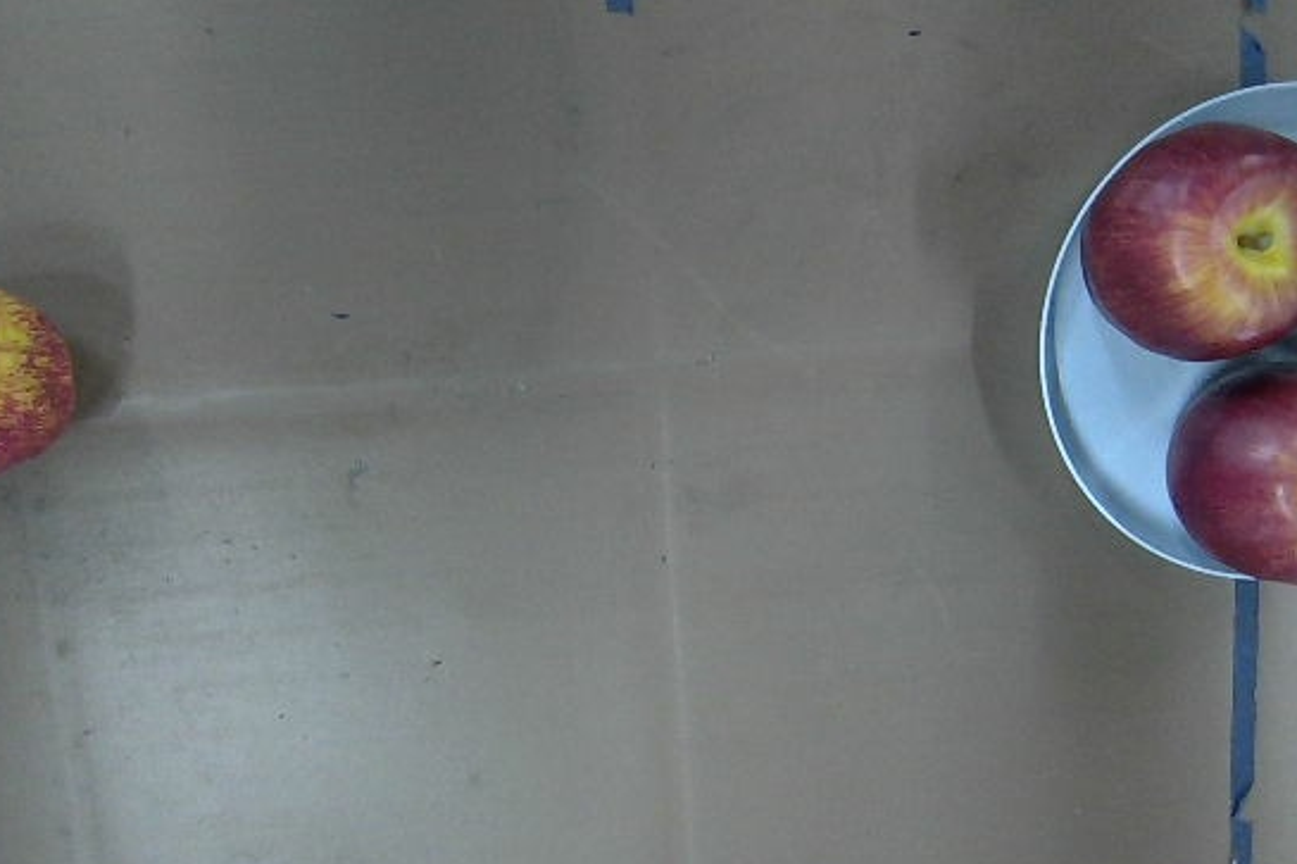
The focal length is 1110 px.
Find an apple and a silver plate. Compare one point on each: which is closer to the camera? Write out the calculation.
Apple: pixel (1212, 236), depth ≈ 35.5 cm
Silver plate: pixel (1117, 393), depth ≈ 42.9 cm
Comparison: 35.5 < 42.9
Closer to the camera: apple
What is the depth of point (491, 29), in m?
0.410
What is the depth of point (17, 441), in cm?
38.5
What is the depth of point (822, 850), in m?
0.464
